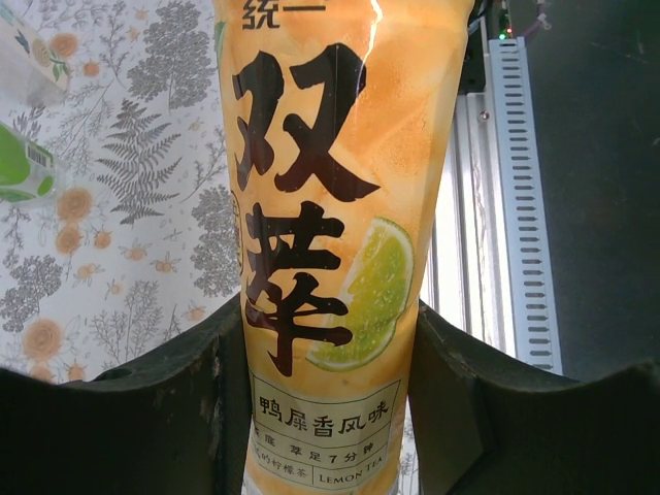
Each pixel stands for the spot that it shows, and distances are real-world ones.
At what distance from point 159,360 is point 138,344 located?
14.20 inches

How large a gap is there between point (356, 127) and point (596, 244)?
1.356 ft

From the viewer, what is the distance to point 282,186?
85 millimetres

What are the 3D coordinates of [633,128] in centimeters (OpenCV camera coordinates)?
(32.6, -12.7, 42.3)

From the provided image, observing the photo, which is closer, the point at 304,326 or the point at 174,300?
the point at 304,326

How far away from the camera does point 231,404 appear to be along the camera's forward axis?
4.19 inches

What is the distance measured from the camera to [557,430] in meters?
0.047

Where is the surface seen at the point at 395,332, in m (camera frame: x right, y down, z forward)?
(0.017, 0.021, 0.101)

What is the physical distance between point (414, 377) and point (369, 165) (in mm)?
67

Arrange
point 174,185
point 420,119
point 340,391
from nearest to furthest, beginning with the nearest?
point 420,119 → point 340,391 → point 174,185

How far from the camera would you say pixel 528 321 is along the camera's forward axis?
0.384 metres

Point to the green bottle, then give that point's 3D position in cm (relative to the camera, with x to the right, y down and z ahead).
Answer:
(21, 170), at (-29.7, -7.6, 38.9)

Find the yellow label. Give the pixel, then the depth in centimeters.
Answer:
[328, 206], 8.4 centimeters

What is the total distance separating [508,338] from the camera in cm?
38.1

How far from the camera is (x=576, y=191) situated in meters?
0.411

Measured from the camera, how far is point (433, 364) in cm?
9.5

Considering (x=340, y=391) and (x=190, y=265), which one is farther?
(x=190, y=265)

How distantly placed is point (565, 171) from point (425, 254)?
1.297 ft

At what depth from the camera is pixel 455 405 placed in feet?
0.255
